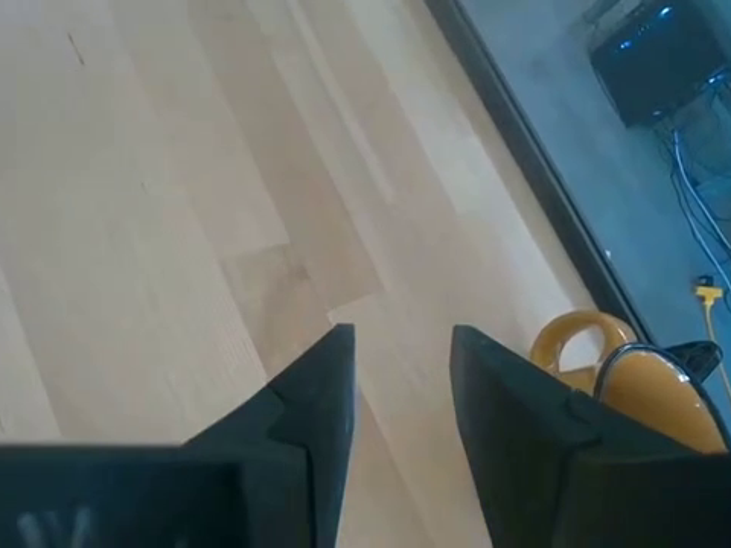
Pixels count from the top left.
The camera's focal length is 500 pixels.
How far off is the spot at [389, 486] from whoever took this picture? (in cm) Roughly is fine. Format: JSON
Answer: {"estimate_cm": 26}
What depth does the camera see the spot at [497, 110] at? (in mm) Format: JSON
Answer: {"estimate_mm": 443}
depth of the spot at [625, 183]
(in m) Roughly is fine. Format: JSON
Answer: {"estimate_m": 2.43}
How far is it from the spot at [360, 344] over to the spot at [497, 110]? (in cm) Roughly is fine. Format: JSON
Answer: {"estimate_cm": 27}
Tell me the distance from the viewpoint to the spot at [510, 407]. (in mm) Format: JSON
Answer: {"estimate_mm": 74}
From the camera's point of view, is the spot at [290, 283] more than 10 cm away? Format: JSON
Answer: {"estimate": true}
